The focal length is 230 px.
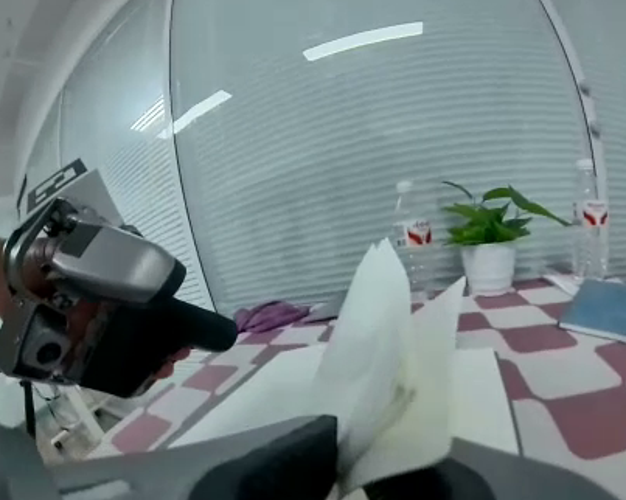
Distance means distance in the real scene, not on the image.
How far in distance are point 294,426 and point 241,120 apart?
2.390ft

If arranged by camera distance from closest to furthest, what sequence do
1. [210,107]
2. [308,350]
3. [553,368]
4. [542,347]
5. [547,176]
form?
[553,368], [542,347], [308,350], [547,176], [210,107]

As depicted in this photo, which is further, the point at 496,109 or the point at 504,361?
the point at 496,109

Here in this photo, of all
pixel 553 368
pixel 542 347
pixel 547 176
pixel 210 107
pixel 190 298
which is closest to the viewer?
pixel 553 368

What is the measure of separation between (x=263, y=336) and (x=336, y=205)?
0.342 m

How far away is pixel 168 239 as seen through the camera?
770 mm

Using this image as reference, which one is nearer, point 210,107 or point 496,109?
point 496,109

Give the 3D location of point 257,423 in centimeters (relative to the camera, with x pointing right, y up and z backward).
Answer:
(-5.9, -16.1, -18.5)

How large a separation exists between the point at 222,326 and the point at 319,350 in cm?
19.6

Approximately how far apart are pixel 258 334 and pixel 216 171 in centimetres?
48.7

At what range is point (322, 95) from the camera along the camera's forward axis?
1.809 ft

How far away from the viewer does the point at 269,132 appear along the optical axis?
610 mm

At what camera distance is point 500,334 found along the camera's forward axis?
22.1 centimetres

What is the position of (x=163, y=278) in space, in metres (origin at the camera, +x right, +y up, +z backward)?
(-0.062, -0.009, -0.091)

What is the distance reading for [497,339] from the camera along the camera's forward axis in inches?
8.45

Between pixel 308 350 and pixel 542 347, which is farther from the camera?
pixel 308 350

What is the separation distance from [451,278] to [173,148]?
0.874 meters

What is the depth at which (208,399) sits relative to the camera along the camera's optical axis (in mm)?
250

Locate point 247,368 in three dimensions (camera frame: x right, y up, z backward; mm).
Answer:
(-102, -171, -316)

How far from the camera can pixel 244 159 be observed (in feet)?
2.114

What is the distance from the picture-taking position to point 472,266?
1.184ft

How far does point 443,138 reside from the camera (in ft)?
1.531

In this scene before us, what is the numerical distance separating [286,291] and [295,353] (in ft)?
1.058
